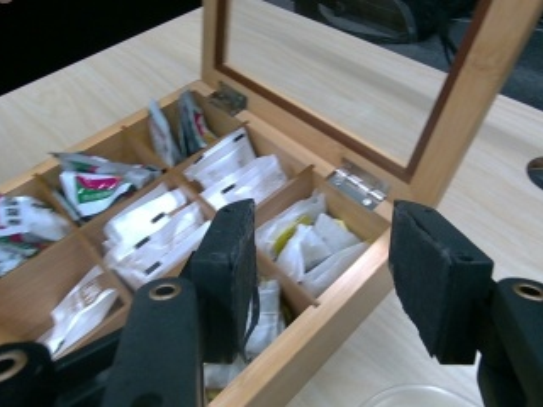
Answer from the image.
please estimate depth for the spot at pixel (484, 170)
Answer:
33.0 cm
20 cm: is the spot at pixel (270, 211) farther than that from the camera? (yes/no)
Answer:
Yes
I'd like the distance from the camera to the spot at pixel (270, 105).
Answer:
27.6 cm
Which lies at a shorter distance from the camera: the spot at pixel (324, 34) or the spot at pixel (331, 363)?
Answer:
The spot at pixel (331, 363)
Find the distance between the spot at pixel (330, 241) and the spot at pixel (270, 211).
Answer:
4.4 cm
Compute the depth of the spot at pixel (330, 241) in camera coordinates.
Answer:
24.3 cm
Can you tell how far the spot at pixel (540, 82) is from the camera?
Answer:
138.1 cm
